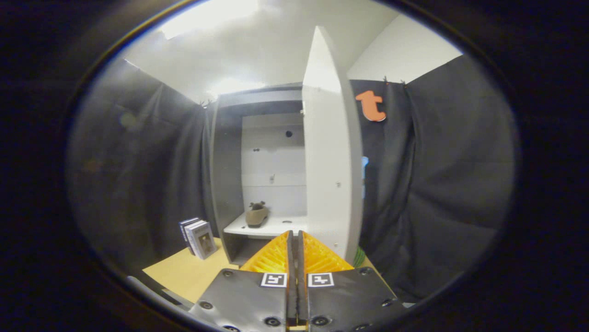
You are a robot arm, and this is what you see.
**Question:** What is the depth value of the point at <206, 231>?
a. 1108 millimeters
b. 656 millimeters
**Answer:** b. 656 millimeters

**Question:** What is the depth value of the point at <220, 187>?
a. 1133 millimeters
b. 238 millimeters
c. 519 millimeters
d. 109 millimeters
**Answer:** c. 519 millimeters

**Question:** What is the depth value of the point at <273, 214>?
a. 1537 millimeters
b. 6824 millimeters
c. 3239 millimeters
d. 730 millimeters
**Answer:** d. 730 millimeters

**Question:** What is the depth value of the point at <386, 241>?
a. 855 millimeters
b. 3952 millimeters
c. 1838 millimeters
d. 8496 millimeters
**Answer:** a. 855 millimeters

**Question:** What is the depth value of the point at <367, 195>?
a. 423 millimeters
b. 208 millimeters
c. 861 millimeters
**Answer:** c. 861 millimeters

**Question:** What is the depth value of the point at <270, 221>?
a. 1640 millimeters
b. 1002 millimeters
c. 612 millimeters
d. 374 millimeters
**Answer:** c. 612 millimeters

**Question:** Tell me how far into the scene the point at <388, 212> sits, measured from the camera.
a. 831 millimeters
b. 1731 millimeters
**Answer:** a. 831 millimeters

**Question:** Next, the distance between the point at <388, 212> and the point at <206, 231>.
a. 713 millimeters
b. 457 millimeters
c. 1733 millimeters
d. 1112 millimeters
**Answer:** d. 1112 millimeters

